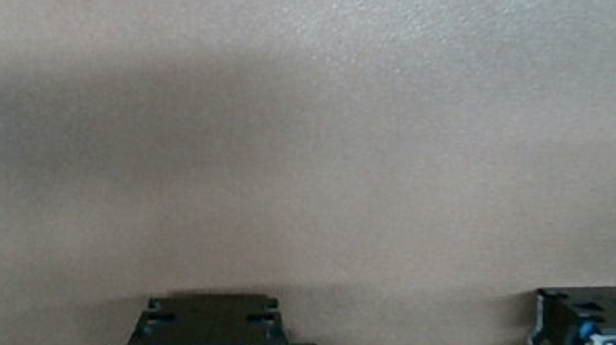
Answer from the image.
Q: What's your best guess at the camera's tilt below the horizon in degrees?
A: 77 degrees.
